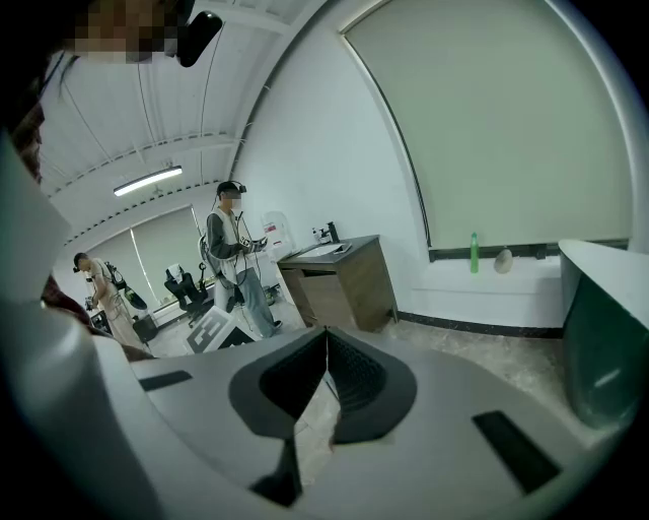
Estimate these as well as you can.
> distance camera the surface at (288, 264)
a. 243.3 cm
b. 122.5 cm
b
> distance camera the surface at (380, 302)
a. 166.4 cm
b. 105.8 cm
b
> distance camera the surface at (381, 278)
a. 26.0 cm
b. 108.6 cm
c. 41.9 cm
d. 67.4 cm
b
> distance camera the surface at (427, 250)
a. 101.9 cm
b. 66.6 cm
a
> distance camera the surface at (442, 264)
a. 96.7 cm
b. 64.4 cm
a
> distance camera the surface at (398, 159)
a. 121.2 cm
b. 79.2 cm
b
